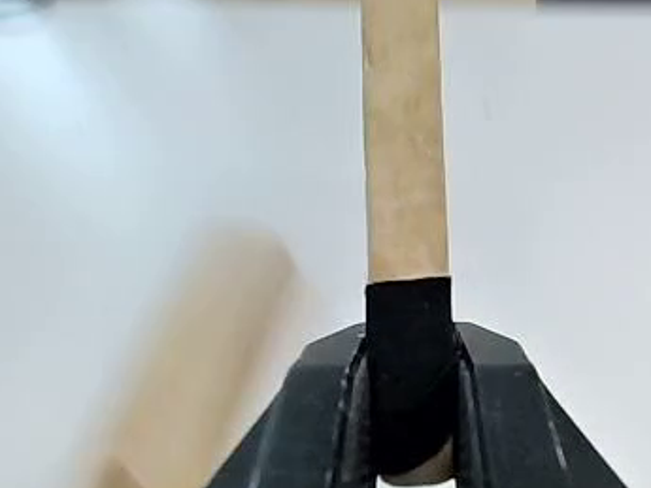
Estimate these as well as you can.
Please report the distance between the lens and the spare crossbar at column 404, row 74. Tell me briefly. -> About 0.098 meters.
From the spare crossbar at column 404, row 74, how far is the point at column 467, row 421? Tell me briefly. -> I'd say 0.058 meters.
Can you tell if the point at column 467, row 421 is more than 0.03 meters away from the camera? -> yes
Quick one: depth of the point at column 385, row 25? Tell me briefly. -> Looks like 0.101 meters.
